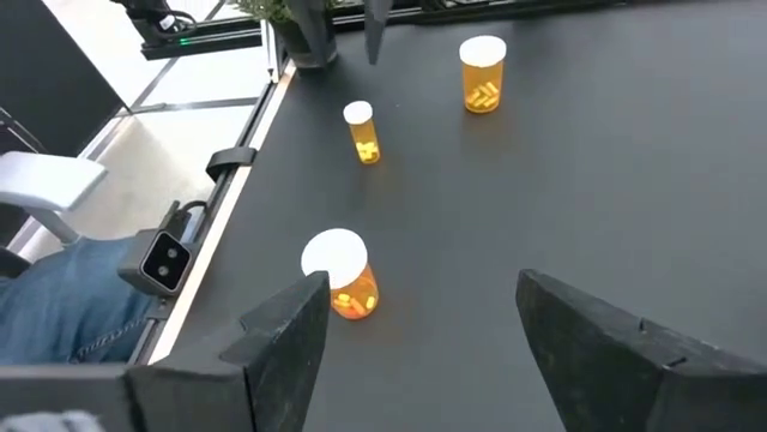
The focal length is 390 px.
Query: Quick check: fingertips to the white cap at column 333, row 253, along the approach axis, how far? [mm] A rough figure will do.
Result: About 146 mm
Query: Left/right offset of the white cap at column 333, row 253 with respect to the end effector? [mm] A rough figure will do.
Result: 46 mm left
